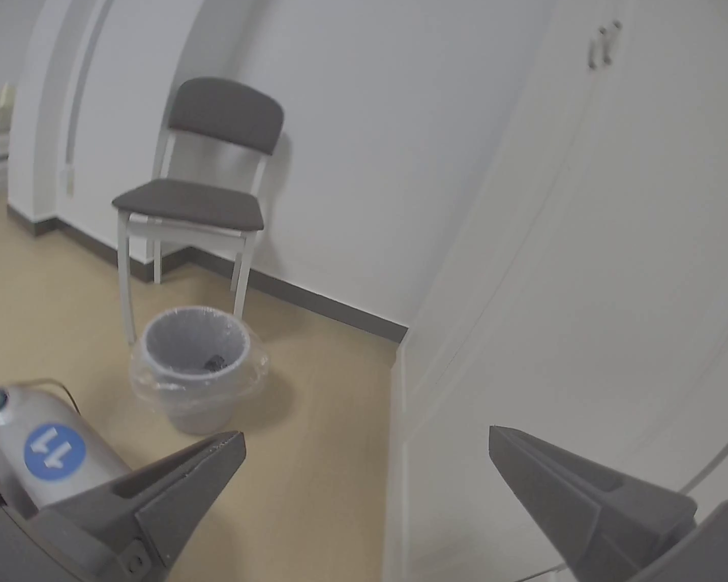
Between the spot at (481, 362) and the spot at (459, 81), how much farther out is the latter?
~36.4 centimeters.
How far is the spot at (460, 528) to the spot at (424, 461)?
~17.4 centimeters.
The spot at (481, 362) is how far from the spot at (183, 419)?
~61.6 centimeters.
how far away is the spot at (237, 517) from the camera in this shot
~39.7 centimeters.
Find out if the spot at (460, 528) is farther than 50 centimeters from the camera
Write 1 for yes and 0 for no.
0
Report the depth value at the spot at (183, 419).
~46.8 centimeters.
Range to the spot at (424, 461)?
~43.7 centimeters.
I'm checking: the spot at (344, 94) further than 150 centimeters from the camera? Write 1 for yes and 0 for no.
0
